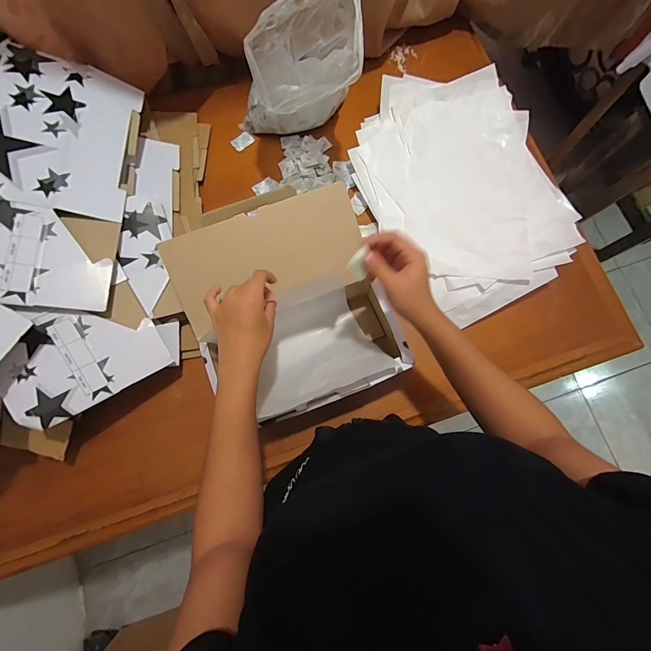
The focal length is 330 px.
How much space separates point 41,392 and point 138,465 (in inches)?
7.79

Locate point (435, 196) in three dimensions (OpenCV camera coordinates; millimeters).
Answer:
(200, -233, 592)

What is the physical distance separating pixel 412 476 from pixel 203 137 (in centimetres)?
71.4

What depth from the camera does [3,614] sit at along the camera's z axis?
1016 mm

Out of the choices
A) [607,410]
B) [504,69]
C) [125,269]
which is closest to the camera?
[125,269]

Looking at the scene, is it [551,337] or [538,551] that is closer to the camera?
[538,551]

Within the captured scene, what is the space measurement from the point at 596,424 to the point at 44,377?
1720 mm

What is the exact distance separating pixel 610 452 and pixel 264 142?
161.2 centimetres

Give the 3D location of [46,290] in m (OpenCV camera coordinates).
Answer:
(-0.389, -0.048, 0.454)

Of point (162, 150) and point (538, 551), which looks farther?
point (162, 150)

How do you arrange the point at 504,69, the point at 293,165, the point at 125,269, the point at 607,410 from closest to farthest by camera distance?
the point at 125,269 → the point at 293,165 → the point at 607,410 → the point at 504,69

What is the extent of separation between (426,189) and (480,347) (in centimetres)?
30.4

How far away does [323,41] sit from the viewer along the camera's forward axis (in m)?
0.48

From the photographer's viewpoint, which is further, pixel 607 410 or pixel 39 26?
pixel 607 410

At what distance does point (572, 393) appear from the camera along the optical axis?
1.32 meters

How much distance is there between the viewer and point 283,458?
1.770 ft

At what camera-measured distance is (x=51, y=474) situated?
1.773 feet

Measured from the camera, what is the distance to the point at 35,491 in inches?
21.19

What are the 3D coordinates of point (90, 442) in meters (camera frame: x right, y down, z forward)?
(-0.401, 0.199, 0.556)

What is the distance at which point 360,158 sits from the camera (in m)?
0.60

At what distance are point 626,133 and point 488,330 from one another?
1.17 m

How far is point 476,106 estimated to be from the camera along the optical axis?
619mm

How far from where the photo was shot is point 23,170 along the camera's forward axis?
0.47m
